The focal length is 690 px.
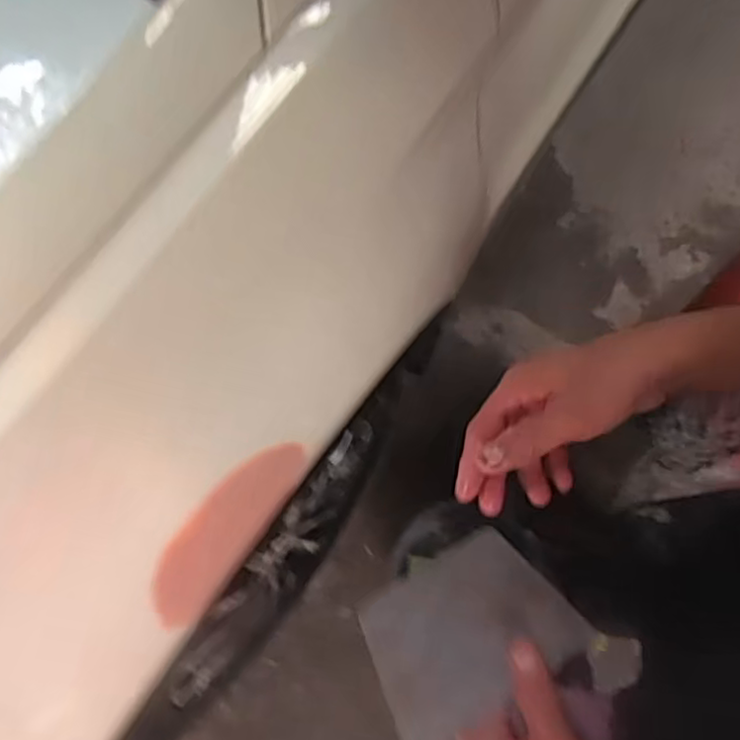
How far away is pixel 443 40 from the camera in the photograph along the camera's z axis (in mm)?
669

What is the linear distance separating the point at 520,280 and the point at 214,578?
44.58 inches

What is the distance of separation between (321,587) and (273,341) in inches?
31.33

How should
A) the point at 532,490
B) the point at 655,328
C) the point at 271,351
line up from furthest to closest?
the point at 271,351 → the point at 532,490 → the point at 655,328

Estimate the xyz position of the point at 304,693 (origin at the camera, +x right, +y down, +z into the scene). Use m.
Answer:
(-0.122, 0.595, 1.261)

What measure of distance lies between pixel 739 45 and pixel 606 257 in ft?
1.872

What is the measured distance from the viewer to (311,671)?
127.3 centimetres

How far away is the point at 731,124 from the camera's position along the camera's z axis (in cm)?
160.6

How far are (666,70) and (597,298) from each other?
0.546 meters

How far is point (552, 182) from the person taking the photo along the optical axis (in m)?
1.613

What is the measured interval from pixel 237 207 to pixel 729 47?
1481 millimetres

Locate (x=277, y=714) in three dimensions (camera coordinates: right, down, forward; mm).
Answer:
(-170, 630, 1251)

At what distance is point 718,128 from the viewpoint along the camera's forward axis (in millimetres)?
1610

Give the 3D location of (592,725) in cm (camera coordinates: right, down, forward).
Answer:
(13.7, 22.0, 43.0)

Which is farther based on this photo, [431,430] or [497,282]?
[497,282]

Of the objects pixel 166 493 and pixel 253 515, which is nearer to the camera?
pixel 253 515

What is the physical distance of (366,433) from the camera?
43.87 inches

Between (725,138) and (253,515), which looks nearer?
(253,515)

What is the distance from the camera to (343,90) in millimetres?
588

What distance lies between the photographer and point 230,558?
588 mm

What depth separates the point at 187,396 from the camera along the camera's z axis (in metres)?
0.673

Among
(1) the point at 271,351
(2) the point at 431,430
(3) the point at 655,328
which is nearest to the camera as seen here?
(3) the point at 655,328

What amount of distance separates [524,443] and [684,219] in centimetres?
140.6
